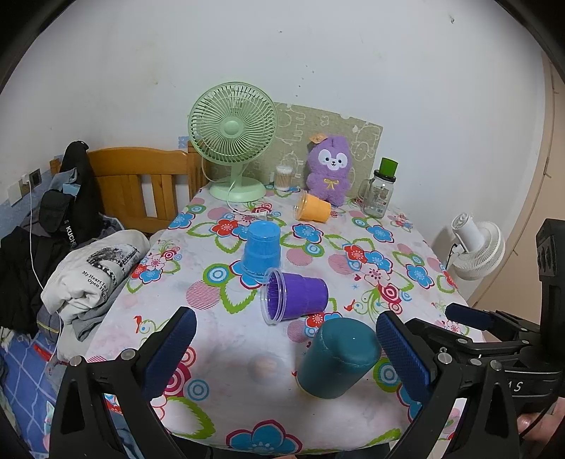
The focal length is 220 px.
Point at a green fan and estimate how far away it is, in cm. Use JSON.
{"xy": [232, 141], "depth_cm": 45.8}
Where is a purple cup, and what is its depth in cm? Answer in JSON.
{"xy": [295, 296], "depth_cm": 27.2}
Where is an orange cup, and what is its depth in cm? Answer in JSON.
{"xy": [313, 208], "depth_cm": 52.3}
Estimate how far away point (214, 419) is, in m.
0.175
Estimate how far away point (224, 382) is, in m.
0.217
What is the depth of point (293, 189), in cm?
72.4
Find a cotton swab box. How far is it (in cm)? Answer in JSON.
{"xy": [284, 178], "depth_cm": 68.2}
